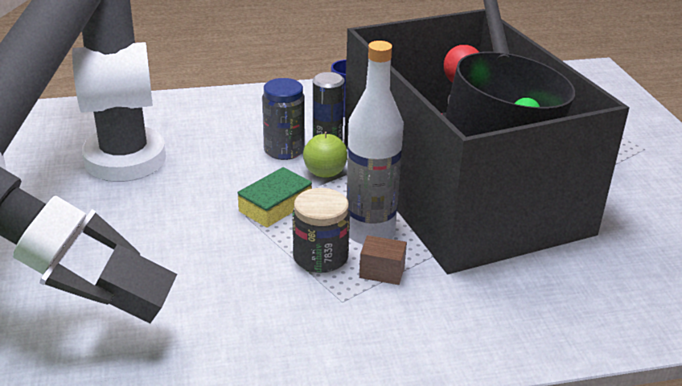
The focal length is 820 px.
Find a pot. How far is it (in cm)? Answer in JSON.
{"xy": [504, 85], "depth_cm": 126.0}
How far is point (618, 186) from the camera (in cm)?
136.7
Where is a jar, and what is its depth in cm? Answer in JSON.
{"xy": [321, 230], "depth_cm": 111.4}
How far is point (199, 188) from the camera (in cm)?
133.3
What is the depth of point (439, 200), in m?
1.14
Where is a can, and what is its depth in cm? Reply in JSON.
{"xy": [328, 104], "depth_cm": 137.2}
